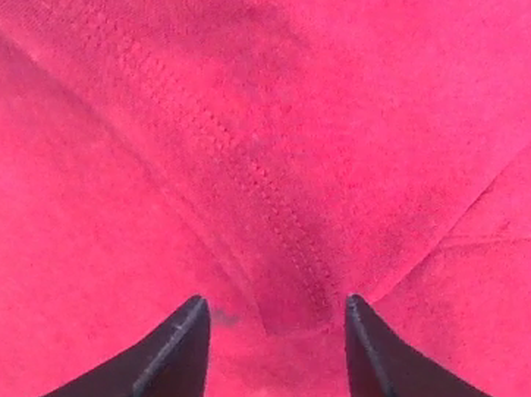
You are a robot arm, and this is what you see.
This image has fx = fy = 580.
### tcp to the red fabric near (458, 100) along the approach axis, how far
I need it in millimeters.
Approximately 47 mm.

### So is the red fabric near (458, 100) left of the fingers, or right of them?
Right, that's it.

